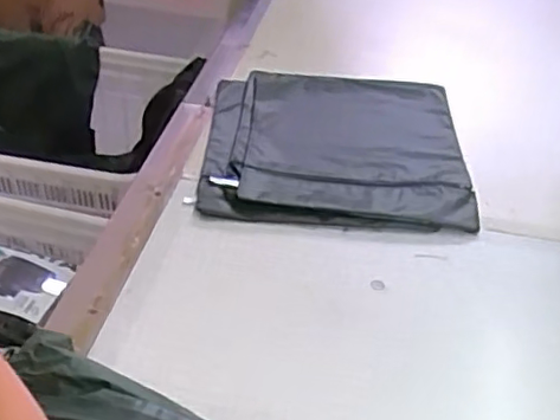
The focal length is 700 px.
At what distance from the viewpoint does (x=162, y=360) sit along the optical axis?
23.15 inches

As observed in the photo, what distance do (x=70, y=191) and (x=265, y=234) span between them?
0.903 meters

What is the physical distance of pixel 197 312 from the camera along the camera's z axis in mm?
638

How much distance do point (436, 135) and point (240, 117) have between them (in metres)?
0.255

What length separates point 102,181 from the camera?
58.70 inches

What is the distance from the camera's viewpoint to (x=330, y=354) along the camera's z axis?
1.982ft

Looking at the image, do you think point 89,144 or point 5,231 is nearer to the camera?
point 5,231

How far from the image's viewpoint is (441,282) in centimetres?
68.4

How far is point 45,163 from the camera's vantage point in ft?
4.886

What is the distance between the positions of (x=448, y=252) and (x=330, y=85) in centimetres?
35.3

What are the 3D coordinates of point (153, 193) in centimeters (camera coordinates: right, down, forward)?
(-14.0, -1.8, 77.6)

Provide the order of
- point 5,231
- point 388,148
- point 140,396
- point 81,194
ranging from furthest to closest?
1. point 81,194
2. point 5,231
3. point 388,148
4. point 140,396

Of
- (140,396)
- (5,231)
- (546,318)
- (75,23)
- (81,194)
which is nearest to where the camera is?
(140,396)

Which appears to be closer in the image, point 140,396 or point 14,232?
point 140,396

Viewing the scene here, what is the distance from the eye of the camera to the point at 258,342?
61.3 cm

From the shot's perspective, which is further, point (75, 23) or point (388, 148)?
point (75, 23)

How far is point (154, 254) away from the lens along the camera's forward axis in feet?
2.273

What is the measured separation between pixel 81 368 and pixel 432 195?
43.5 centimetres

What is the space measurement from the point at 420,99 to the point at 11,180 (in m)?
0.962

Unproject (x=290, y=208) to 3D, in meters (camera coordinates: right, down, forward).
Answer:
(0.012, -0.001, 0.750)

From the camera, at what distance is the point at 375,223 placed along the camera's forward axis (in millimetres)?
749

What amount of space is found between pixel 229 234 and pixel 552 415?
35.3 cm

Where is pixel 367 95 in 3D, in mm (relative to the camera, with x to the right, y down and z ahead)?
(121, -157, 964)
